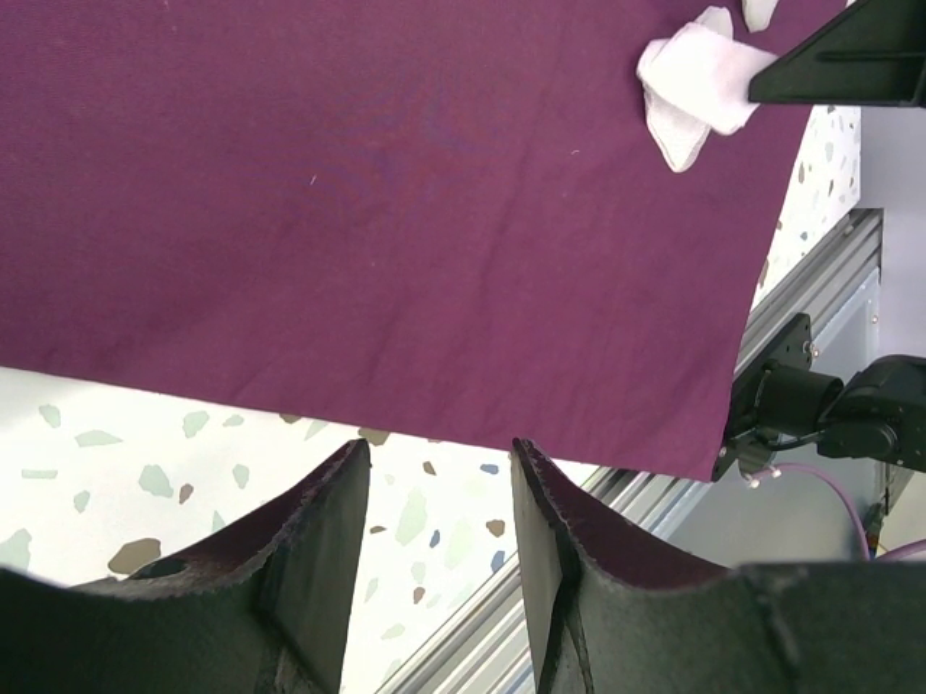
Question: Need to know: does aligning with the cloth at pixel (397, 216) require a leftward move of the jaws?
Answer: Yes

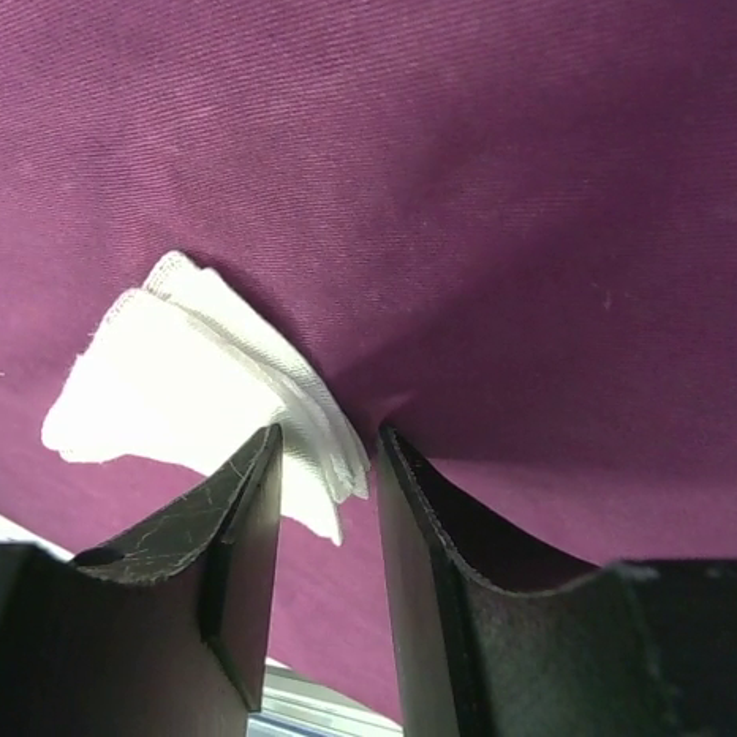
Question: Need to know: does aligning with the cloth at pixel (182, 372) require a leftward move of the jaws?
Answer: Yes

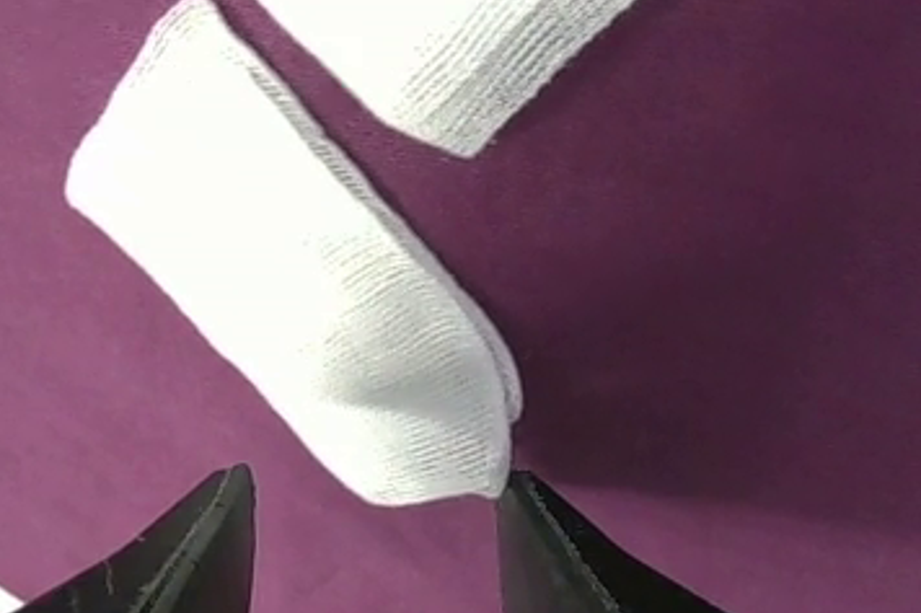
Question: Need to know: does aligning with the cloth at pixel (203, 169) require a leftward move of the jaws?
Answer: Yes

